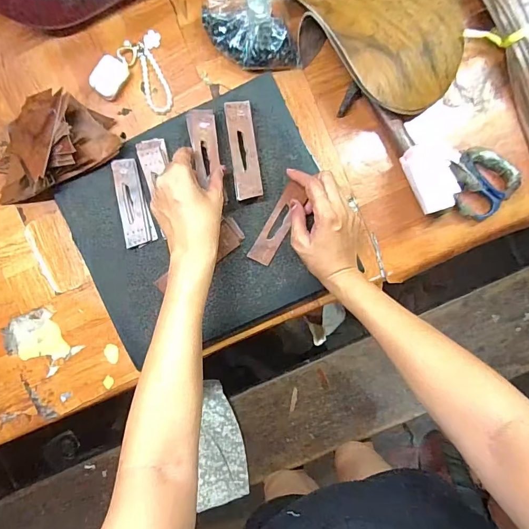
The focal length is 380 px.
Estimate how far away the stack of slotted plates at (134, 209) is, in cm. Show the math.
Opposite edges: (125, 158), (142, 245)
True span ≈ 11.9 cm
Span in the image = sqrt((142 - 125)^2 + (245 - 158)^2) = 89 px
Depth = focal length * true span / span in the image = 380 * 11.9 / 89 = 50.8 cm
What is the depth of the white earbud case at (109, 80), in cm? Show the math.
Opposite edges: (123, 59), (100, 95)
True span ≈ 5.9 cm
Span in the image = sqrt((123 - 100)^2 + (95 - 59)^2) = 43 px
Depth = focal length * true span / span in the image = 380 * 5.9 / 43 = 52.1 cm
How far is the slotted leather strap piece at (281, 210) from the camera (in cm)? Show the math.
Opposite edges: (300, 185), (256, 262)
True span ≈ 11.6 cm
Span in the image = sqrt((300 - 256)^2 + (262 - 185)^2) = 89 px
Depth = focal length * true span / span in the image = 380 * 11.6 / 89 = 49.5 cm
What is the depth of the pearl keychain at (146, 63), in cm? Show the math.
Opposite edges: (125, 40), (169, 112)
True span ≈ 11.6 cm
Span in the image = sqrt((169 - 125)^2 + (112 - 40)^2) = 84 px
Depth = focal length * true span / span in the image = 380 * 11.6 / 84 = 52.5 cm
